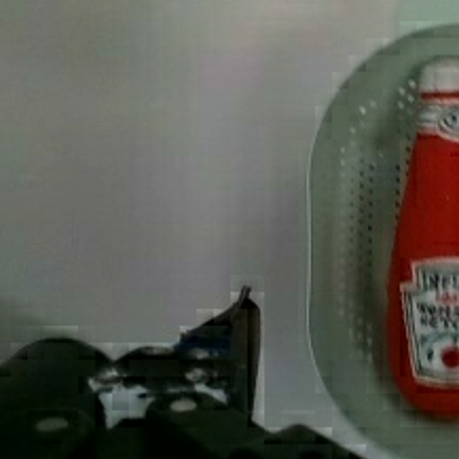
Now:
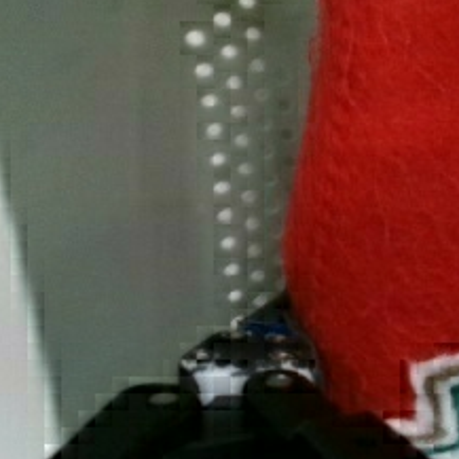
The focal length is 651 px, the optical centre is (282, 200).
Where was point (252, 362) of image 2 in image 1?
on the gripper
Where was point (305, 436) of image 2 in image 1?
on the gripper
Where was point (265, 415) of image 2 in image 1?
on the gripper
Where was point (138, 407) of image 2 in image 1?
on the gripper
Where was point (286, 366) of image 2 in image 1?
on the gripper
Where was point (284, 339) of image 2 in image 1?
on the gripper
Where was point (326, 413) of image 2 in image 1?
on the gripper
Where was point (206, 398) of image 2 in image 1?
on the gripper
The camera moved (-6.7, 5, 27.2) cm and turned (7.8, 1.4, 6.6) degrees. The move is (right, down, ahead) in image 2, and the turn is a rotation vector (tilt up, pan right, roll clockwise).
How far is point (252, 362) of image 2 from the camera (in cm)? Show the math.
Same point in image 1: it moves with the camera, so can't triangulate
Depth by eye ≈ 11.6 cm
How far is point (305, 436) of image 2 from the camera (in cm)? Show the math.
Same point in image 1: it moves with the camera, so can't triangulate
Depth by eye ≈ 8.6 cm
